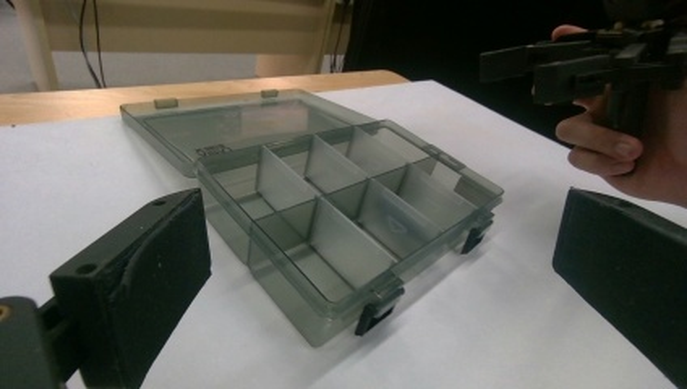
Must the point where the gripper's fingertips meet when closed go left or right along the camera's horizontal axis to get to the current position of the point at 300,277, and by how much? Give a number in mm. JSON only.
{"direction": "left", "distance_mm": 30}

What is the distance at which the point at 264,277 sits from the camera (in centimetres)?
19.6

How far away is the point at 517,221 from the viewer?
33.3 centimetres

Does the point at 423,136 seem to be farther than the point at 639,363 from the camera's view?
Yes

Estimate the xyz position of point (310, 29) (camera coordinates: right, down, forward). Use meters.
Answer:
(-0.169, -0.841, 1.789)

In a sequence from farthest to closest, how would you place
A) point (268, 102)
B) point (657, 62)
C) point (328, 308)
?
1. point (268, 102)
2. point (657, 62)
3. point (328, 308)

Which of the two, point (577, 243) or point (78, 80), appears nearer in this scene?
point (577, 243)

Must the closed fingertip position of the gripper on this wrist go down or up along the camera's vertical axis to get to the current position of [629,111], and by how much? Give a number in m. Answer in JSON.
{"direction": "up", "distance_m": 0.063}

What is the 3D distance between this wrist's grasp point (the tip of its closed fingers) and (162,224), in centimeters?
6.2

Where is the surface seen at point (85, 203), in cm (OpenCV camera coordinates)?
(-16.4, 0.5, 22.1)

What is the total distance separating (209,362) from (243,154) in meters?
0.130

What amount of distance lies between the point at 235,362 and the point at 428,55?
4.227 feet

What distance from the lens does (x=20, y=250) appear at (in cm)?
18.5

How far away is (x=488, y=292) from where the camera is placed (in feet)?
0.810

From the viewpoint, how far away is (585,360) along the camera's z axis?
0.720 ft

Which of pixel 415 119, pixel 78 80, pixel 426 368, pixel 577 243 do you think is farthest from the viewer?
pixel 78 80

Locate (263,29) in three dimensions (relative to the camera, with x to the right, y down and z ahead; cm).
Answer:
(-37.2, -76.5, 162.6)

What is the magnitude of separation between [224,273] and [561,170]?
1.449 feet

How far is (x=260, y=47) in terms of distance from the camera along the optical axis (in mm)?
1671

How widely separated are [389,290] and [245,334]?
3.04 inches

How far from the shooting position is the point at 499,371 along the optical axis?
19.8 centimetres

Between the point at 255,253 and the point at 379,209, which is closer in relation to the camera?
the point at 255,253

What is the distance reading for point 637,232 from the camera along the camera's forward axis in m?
0.074

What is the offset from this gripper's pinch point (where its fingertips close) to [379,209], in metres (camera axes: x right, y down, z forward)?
(0.016, 0.009, 0.139)

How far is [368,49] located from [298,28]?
464 mm

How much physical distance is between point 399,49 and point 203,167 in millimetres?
1310

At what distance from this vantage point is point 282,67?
6.903 feet
